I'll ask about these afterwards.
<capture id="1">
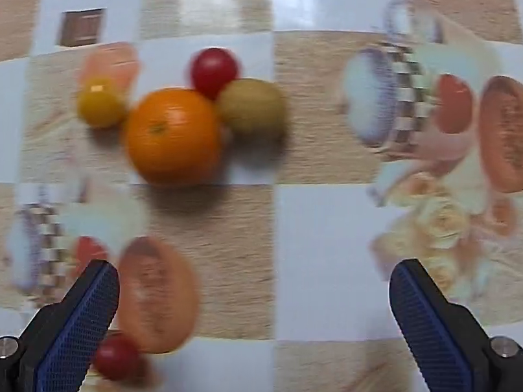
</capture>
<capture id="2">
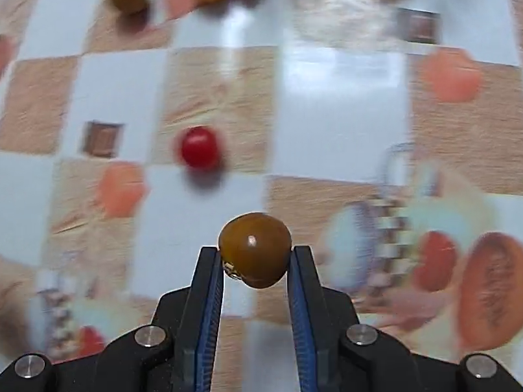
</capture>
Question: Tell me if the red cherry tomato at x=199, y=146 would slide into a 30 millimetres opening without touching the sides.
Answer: yes

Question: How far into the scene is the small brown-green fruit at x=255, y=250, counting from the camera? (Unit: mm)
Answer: It's 113 millimetres away.

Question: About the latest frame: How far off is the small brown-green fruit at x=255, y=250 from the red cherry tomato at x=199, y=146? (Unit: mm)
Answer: My estimate is 76 millimetres.

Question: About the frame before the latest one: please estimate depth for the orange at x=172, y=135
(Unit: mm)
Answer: It's 137 millimetres away.

